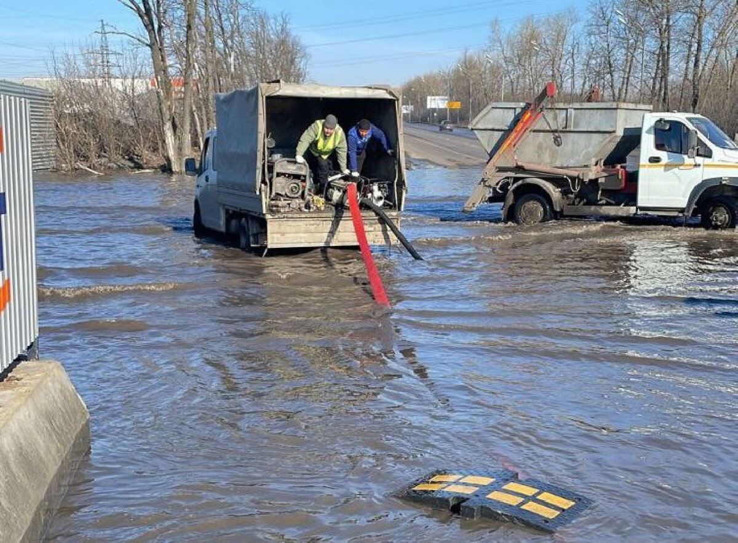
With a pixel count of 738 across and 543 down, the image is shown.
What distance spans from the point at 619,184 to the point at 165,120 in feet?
85.4

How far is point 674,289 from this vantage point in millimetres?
11836

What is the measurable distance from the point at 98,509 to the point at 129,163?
128 feet

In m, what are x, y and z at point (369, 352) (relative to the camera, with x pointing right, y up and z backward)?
(0.01, -0.78, -8.70)

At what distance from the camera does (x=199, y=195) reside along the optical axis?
17016 mm

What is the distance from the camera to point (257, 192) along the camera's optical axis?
13.2 metres

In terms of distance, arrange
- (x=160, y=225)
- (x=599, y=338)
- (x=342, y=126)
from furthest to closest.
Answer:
(x=160, y=225) → (x=342, y=126) → (x=599, y=338)

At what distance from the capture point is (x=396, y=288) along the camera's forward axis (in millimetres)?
12078

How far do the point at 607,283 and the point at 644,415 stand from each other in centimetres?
583

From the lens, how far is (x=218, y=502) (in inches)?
204

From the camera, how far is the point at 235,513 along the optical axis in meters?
5.05

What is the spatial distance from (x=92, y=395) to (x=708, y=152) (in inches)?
523

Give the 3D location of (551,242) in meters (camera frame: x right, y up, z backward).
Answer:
(3.38, 0.54, -16.58)

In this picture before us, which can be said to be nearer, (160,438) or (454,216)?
(160,438)

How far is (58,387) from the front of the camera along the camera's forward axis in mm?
5840

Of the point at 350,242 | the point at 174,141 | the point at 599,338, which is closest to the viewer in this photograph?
the point at 599,338

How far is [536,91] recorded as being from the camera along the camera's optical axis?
7150 centimetres

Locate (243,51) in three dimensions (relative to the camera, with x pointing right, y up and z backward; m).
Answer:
(-8.09, 14.19, -57.84)

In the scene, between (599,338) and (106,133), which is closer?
(599,338)

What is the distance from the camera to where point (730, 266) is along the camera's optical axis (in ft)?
44.8

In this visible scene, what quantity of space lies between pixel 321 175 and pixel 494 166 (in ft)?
18.2

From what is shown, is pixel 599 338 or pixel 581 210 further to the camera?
pixel 581 210

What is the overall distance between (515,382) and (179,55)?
38.2 meters
